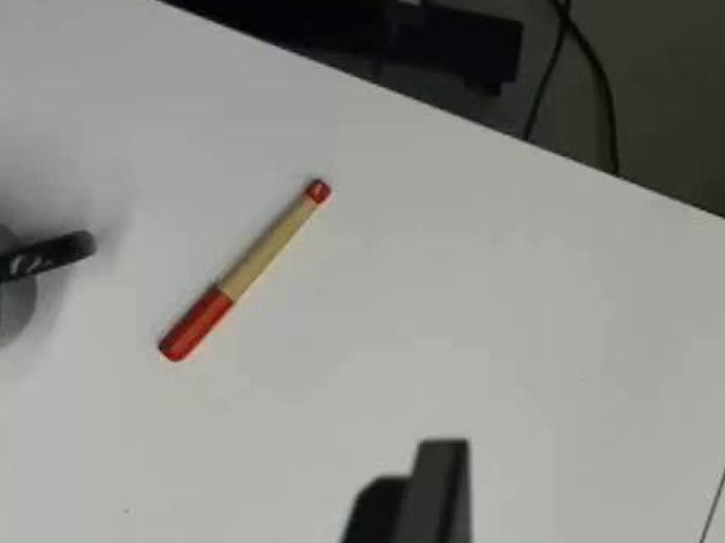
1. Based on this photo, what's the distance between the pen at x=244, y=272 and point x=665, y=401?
~268 mm.
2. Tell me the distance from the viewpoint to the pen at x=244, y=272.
~675 mm.
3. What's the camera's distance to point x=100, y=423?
~690 mm.
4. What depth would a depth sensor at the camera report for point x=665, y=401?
~707 mm.
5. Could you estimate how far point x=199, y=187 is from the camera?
~690 mm.
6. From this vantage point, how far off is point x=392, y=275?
~696 mm.
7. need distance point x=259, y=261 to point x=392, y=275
~77 mm.
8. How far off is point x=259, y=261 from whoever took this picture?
~678 mm.
